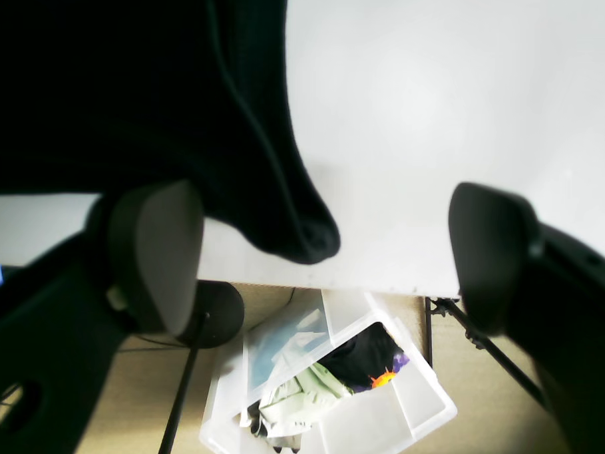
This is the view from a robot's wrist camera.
How far is pixel (524,216) from where the picture was taken? Round it.
Answer: Its depth is about 0.07 m.
How far is the tan floor @ (129,398) from where the picture was taken? Round it.
Answer: Its depth is about 1.06 m.
How far is the thin black stand leg @ (174,411) from where the picture was taken? Round it.
Answer: Its depth is about 0.68 m.
How far is pixel (533,34) from where the picture was taken? Round it.
Answer: Its depth is about 0.17 m.
How far is pixel (463,271) from where the picture was taken? Round it.
Answer: Its depth is about 0.09 m.
How far is pixel (205,249) from where the picture was taken? Round it.
Answer: Its depth is about 0.18 m.
Which lies at the greater depth: pixel (363,403) or pixel (345,234)?
Answer: The farther one is pixel (363,403).
